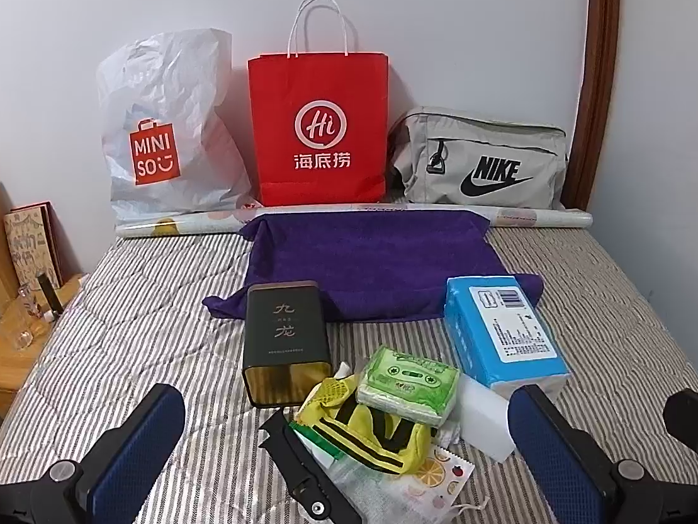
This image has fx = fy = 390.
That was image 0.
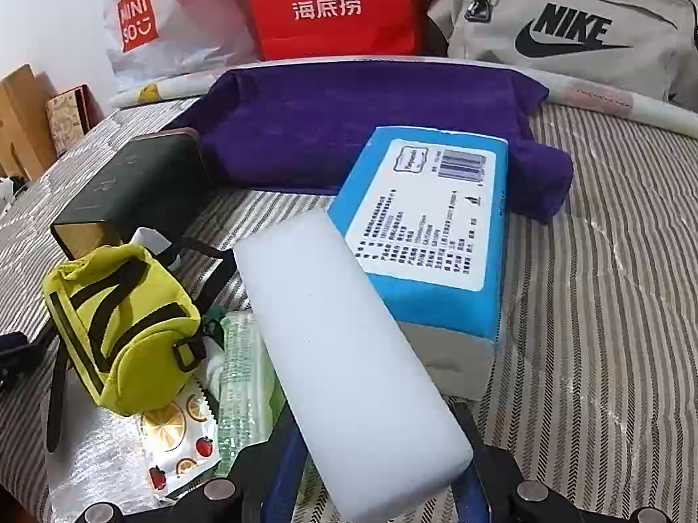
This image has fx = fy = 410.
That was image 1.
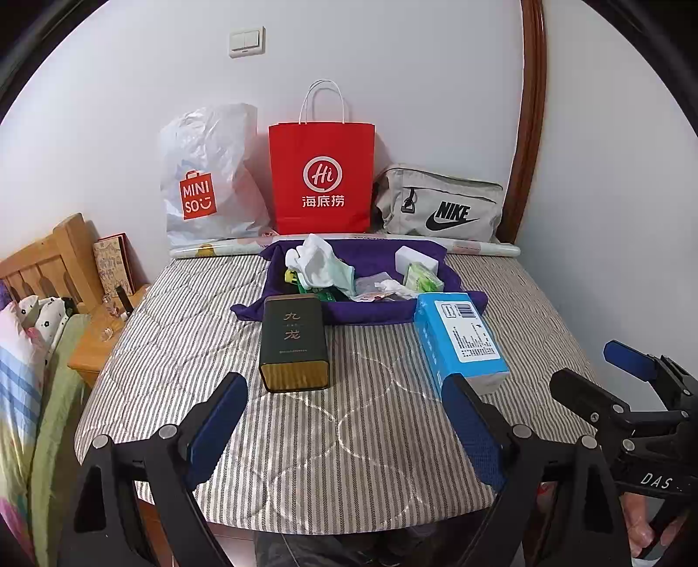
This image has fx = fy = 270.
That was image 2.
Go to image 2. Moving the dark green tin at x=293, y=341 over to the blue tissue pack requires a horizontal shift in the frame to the right.
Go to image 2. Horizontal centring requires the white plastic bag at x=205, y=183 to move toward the right.
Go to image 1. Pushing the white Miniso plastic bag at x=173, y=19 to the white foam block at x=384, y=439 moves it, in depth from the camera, closer
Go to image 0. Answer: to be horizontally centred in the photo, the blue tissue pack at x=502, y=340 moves left.
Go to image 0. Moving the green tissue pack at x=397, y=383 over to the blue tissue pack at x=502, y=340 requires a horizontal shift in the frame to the right.
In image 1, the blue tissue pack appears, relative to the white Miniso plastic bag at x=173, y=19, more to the right.
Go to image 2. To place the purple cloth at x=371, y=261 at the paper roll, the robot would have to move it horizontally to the right in the image.
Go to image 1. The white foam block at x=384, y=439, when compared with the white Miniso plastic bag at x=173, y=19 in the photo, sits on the right.
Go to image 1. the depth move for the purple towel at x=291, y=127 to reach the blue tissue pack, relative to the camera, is closer
